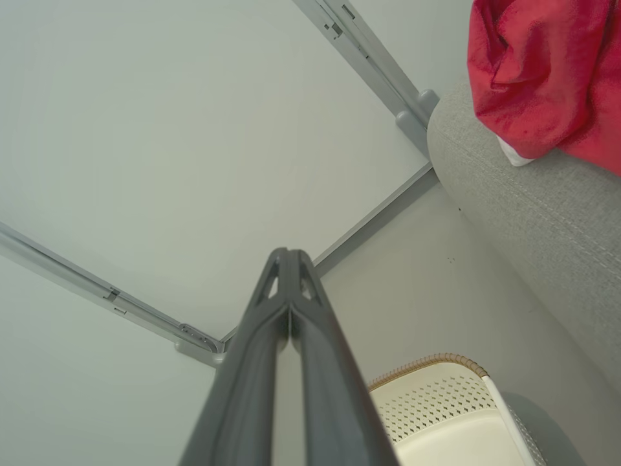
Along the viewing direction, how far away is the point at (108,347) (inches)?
31.2 inches

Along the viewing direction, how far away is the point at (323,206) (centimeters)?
89.7 centimeters

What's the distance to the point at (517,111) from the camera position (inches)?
9.9 inches

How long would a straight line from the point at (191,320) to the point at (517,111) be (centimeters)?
106.7 centimeters

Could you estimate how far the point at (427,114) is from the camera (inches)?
30.9 inches

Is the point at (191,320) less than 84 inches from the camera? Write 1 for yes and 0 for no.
1

